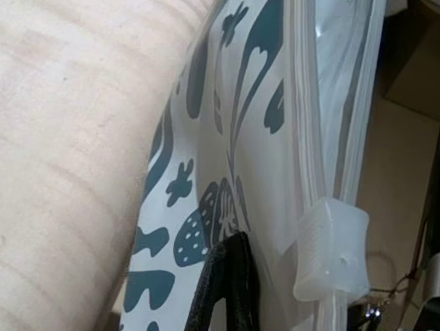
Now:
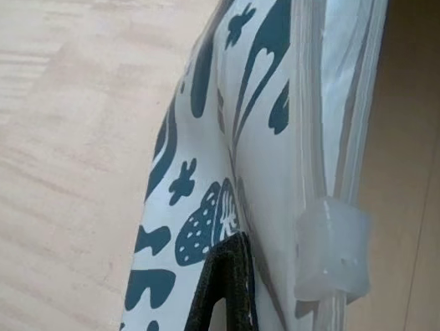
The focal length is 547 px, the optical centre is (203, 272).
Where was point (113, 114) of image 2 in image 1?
[15, 80]
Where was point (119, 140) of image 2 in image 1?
[20, 109]
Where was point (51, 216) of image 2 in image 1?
out of view
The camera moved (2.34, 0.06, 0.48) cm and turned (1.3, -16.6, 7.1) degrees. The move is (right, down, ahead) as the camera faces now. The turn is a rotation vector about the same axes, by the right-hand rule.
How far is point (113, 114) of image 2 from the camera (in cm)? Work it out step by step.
In image 1: (15, 80)
Lens distortion: small
Without the rotation = (15, 80) rotated by (-1.3, 16.6, -7.1) degrees = (161, 118)
Disparity in x = 161 - 113 = 48 px
Pixels from centre = 161 - 203 = -42 px
Depth = (focal length · move right - pixels from centre · move ahead) / disparity = (547 · 2.34 - (-42) · 0.48) / 48 = (1279.98 - (-20.16)) / 48 = 1300.14 / 48 = 27.1 cm
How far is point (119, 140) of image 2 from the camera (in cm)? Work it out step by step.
In image 1: (20, 109)
Lens distortion: small
Without the rotation = (20, 109) rotated by (-1.3, 16.6, -7.1) degrees = (169, 144)
Disparity in x = 169 - 119 = 50 px
Pixels from centre = 169 - 203 = -34 px
Depth = (focal length · move right - pixels from centre · move ahead) / disparity = (547 · 2.34 - (-34) · 0.48) / 50 = (1279.98 - (-16.32)) / 50 = 1296.3 / 50 = 25.9 cm
